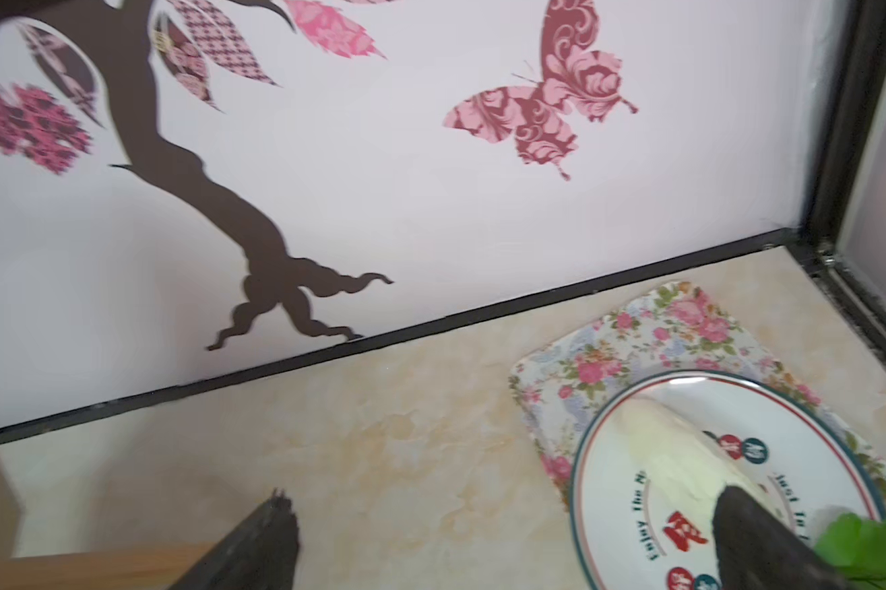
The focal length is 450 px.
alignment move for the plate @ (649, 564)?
right: 99 millimeters, then down: 230 millimeters
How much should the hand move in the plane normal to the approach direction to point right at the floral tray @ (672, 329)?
right: 163 millimeters, then down: 170 millimeters
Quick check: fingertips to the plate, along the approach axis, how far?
around 133 millimeters
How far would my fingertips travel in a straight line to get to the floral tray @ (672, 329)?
around 393 millimeters
